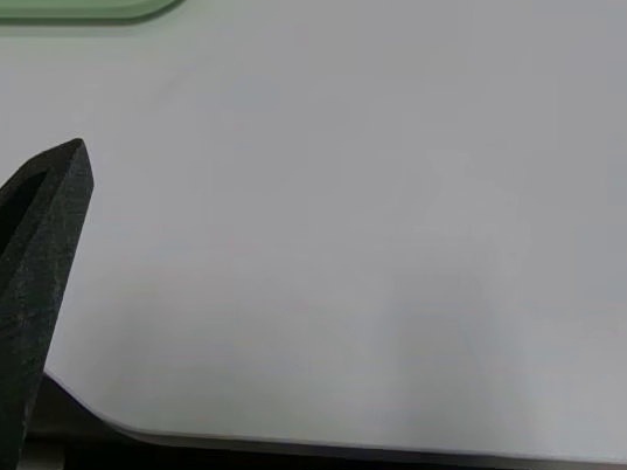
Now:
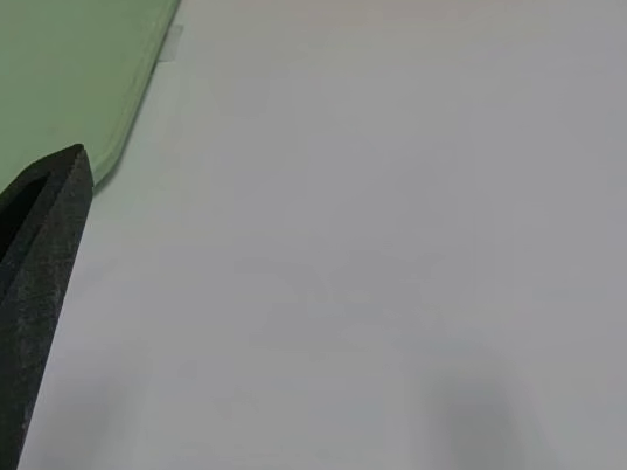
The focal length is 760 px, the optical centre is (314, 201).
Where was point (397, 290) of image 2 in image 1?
[437, 81]
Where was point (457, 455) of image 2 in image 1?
[476, 204]
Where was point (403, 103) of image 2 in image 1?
out of view
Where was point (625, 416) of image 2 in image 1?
[605, 179]
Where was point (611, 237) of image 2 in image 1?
[616, 38]
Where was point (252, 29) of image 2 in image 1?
out of view
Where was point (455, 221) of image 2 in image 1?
[487, 23]
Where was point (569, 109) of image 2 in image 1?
out of view
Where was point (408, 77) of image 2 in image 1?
out of view
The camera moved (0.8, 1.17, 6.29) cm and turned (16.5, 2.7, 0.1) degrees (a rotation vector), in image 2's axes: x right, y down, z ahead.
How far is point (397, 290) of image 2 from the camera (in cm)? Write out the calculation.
Match in image 1: (437, 81)
Lens distortion: small
Corrected for the turn = (437, 81) rotated by (-16.5, -2.7, -0.1) degrees = (400, 301)
Disparity in y = 301 − 290 = 11 px
Pixels from centre = 301 − 201 = 100 px
Depth = (focal length × move down − pixels from centre × move ahead) ÷ disparity = (760 × 1.17 − 100 × 6.29) ÷ 11 = (889.2 − 629) ÷ 11 = 260.2 ÷ 11 = 23.7 cm
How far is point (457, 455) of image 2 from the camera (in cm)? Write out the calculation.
Match in image 1: (476, 204)
Lens distortion: small
Corrected for the turn = (476, 204) rotated by (-16.5, -2.7, -0.1) degrees = (445, 428)
Disparity in y = 428 − 455 = -27 px
Pixels from centre = 428 − 201 = 227 px
Depth = (focal length × move down − pixels from centre × move ahead) ÷ disparity = (760 × 1.17 − 227 × 6.29) ÷ (-27) = (889.2 − 1427.83) ÷ (-27) = -538.63 ÷ (-27) = 19.9 cm
